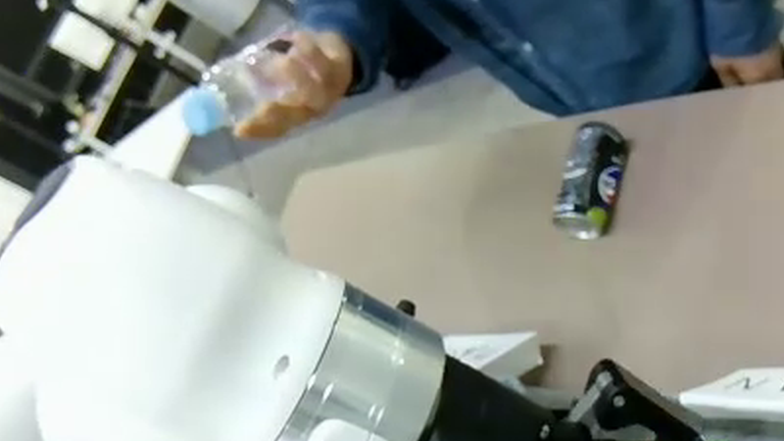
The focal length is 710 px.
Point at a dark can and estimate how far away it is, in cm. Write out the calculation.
Position in the image: (594, 165)
Endpoints: (576, 235), (606, 123)
Span in the image = √((606 − 576)² + (235 − 123)²) = 116 px
Physical span ≈ 12.3 cm
Depth = focal length × physical span / span in the image = 710 × 12.3 / 116 = 75.3 cm
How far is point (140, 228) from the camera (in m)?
0.237
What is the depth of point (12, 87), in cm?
512.7
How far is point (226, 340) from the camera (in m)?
0.252
